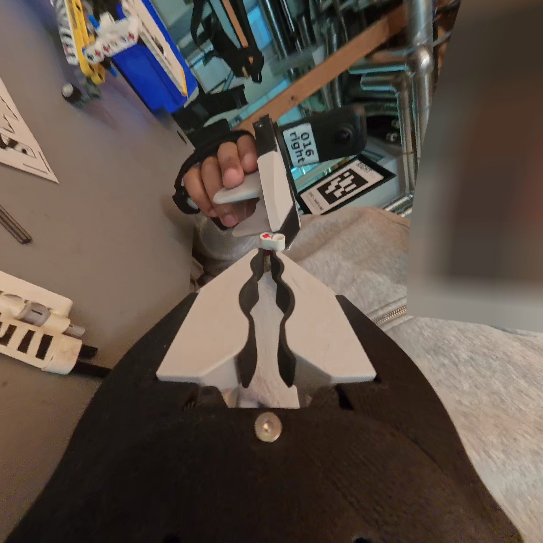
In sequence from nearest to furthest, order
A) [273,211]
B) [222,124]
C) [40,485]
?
[40,485] → [273,211] → [222,124]

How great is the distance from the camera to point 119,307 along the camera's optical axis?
13.9cm

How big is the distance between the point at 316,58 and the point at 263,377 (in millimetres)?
4692

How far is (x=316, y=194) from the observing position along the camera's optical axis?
907mm

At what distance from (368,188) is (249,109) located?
4585mm

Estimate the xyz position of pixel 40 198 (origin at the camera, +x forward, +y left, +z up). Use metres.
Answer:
(0.132, 0.133, 0.042)

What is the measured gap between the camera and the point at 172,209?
288mm

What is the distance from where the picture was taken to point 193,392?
6.1 cm

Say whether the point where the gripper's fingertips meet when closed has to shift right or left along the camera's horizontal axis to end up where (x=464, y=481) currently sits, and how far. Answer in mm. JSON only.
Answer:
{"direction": "right", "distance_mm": 39}

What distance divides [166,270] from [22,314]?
0.383ft

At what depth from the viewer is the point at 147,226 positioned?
0.711ft

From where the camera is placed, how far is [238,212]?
221 millimetres

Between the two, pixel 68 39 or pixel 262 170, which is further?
pixel 68 39

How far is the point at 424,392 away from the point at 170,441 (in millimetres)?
63

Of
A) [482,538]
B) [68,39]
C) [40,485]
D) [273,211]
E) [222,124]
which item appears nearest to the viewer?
[482,538]

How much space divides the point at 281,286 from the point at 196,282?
177 mm

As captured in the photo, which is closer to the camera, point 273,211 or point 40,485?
point 40,485

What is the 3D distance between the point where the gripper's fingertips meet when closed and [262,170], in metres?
0.055

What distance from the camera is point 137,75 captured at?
397 millimetres

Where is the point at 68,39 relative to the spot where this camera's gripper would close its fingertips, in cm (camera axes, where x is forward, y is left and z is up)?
(4.7, 17.8, 18.9)

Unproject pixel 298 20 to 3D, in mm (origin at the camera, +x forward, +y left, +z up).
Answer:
(3904, -458, 4296)

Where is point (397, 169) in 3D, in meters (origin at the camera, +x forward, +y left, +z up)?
(3.045, -1.688, 1.363)

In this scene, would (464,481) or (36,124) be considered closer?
(464,481)

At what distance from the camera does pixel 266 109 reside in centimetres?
256.0

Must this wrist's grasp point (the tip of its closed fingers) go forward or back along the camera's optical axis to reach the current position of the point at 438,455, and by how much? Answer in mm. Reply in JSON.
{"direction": "back", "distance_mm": 103}

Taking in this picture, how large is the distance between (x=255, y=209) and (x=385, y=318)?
0.179m

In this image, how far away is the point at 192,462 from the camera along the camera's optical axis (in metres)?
0.045
